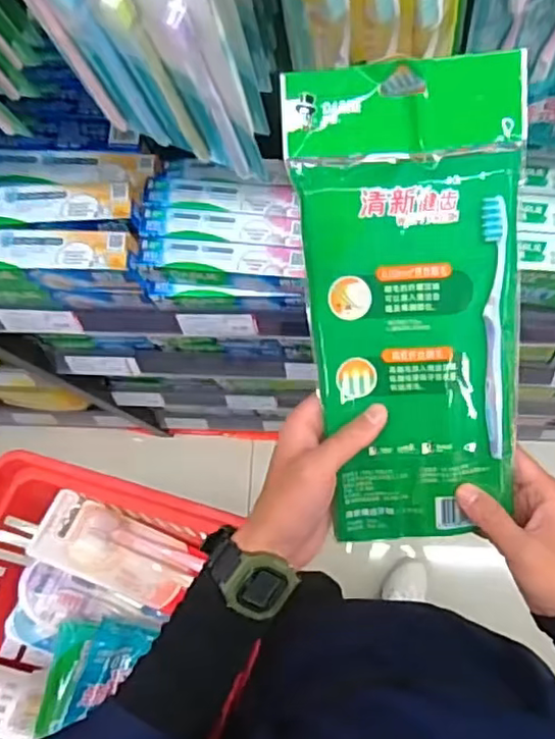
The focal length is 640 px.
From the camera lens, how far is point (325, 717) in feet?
1.24

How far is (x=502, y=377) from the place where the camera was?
0.39 metres

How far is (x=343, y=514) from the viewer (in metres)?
0.42

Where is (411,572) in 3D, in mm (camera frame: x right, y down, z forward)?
(303, 458, 1363)

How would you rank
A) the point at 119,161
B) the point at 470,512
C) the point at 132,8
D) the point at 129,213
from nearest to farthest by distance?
the point at 470,512 → the point at 132,8 → the point at 129,213 → the point at 119,161

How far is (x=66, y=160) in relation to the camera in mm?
821

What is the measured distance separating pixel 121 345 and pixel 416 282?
689mm

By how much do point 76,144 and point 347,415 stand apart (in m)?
0.57

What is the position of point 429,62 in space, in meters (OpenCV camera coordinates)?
(0.083, -0.162, 0.349)

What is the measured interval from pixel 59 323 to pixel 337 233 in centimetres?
53.6

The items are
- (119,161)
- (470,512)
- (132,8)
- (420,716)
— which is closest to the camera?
(420,716)

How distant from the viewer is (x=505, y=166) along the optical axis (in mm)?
357

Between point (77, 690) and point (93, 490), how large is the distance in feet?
0.60

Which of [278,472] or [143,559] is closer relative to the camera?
[278,472]

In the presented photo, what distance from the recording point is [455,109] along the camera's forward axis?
0.36m

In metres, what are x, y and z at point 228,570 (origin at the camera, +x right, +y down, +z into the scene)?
(-0.029, 0.126, 0.394)

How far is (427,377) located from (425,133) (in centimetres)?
14.1

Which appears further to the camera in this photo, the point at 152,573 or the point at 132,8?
the point at 152,573

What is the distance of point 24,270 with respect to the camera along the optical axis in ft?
2.40

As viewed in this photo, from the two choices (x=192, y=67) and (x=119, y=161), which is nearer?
(x=192, y=67)

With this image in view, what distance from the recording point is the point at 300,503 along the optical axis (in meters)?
0.39

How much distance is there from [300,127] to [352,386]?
0.15 metres

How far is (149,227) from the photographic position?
0.74 meters
